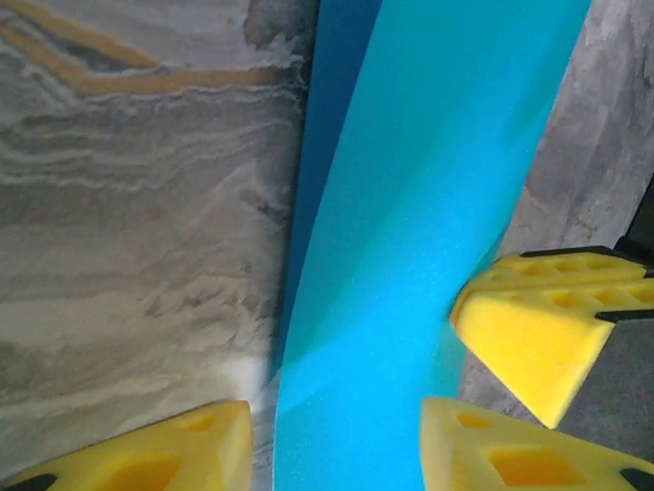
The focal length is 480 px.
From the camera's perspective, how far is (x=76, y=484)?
0.205ft

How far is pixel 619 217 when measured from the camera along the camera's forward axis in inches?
11.70

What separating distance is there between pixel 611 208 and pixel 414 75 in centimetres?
23.6

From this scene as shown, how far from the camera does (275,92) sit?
2.83 inches

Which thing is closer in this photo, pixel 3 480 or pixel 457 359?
pixel 3 480

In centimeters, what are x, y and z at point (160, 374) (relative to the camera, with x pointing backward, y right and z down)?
(-7.7, -2.7, 2.1)

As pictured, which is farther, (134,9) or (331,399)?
(331,399)

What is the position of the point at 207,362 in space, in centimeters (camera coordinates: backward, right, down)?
(-8.3, -2.1, 2.0)

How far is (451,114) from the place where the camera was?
101 mm

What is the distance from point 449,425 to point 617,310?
0.080 metres

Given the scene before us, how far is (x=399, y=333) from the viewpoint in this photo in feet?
0.420

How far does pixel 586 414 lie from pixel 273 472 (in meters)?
0.088

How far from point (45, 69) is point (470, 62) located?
3.10 inches

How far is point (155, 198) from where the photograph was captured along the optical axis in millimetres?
64

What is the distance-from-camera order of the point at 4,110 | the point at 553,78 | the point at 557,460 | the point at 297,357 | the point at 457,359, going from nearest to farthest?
1. the point at 4,110
2. the point at 557,460
3. the point at 297,357
4. the point at 553,78
5. the point at 457,359

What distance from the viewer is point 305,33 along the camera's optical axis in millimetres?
72

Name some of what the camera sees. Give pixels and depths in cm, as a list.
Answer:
- paper (417, 197): 10.5 cm

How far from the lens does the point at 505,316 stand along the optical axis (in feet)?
0.450
